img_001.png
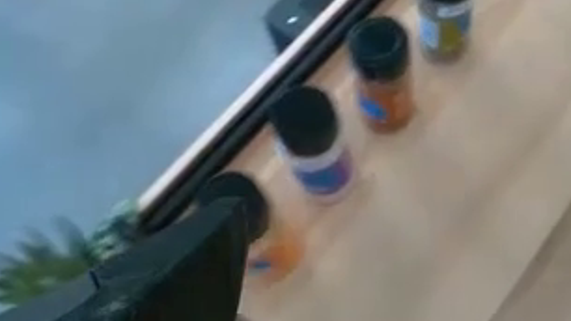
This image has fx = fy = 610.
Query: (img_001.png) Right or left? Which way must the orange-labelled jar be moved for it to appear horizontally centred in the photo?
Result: Left
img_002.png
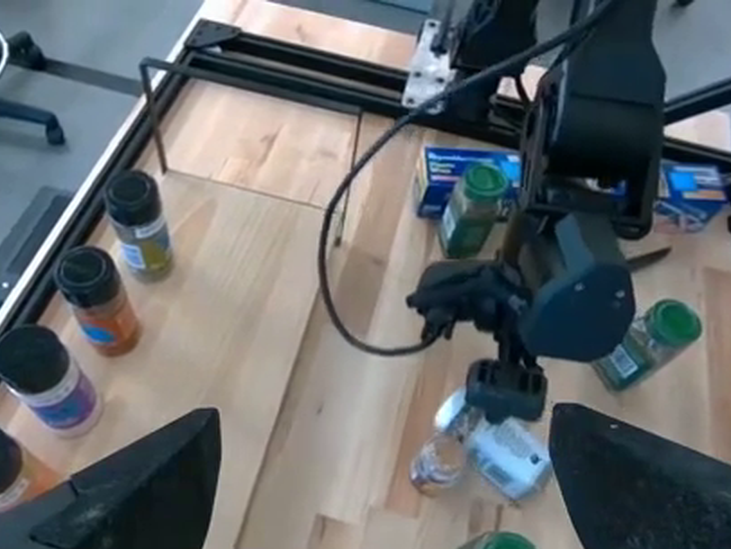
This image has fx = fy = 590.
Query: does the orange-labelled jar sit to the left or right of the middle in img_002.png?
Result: Left
